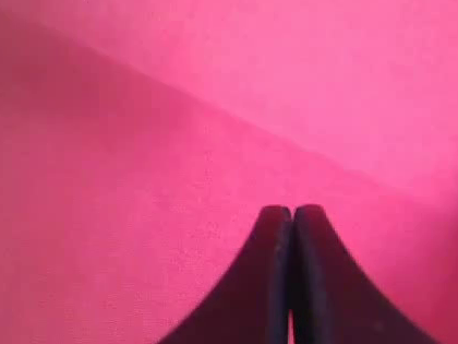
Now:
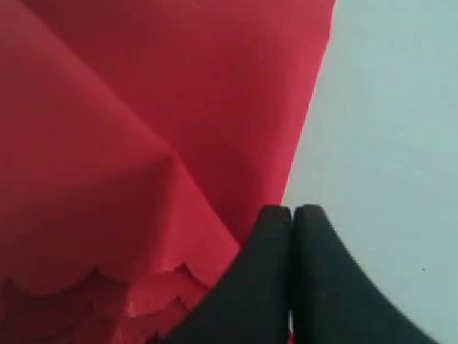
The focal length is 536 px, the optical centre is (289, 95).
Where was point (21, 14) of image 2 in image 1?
out of view
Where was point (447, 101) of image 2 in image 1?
out of view
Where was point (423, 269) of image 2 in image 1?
out of view
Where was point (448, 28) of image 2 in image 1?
out of view
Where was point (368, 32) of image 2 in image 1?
out of view
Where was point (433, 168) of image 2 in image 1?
out of view
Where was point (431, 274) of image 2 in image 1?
out of view
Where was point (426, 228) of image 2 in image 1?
out of view
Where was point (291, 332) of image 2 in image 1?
on the gripper
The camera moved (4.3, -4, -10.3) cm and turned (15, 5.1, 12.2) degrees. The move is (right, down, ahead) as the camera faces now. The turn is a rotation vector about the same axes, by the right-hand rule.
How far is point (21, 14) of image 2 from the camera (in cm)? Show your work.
In image 1: out of view, so can't triangulate
Estimated depth ~ 25.7 cm
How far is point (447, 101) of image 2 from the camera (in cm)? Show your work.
In image 1: out of view, so can't triangulate
Estimated depth ~ 28.3 cm
